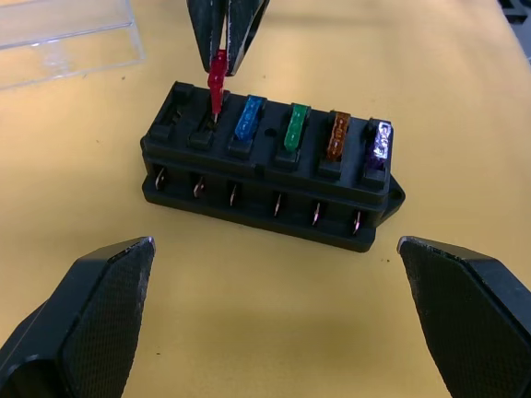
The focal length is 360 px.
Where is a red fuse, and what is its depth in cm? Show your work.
Location: (218, 81)
Opposite edges: (212, 114), (220, 49)
Size in pixels = √((220 − 212)² + (114 − 49)²) = 65 px
Actual size ≈ 2.5 cm
Depth = focal length × actual size / size in pixels = 360 × 2.5 / 65 = 13.8 cm
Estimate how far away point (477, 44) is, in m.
0.214
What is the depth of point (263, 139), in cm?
14.3
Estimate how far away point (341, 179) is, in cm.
13.4
